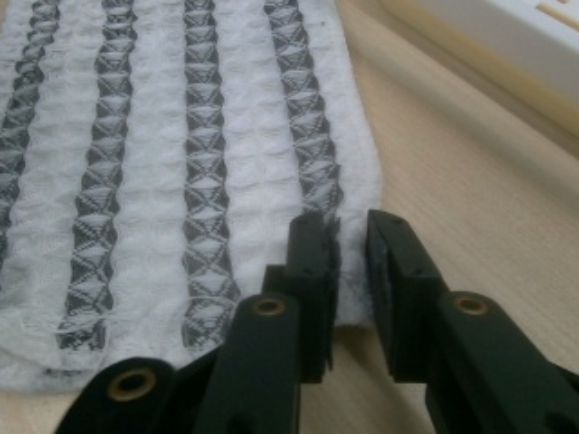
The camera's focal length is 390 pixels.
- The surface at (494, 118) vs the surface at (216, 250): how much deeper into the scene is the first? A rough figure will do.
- 31 mm
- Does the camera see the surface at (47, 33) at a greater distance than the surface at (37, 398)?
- Yes
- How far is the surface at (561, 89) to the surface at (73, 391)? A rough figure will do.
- 156 mm
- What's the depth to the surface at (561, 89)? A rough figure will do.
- 118 mm
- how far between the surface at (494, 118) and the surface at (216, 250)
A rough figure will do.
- 99 mm
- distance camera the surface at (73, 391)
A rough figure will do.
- 88 mm
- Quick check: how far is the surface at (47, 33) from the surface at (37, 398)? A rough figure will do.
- 137 mm
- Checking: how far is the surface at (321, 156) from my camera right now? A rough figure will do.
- 102 mm
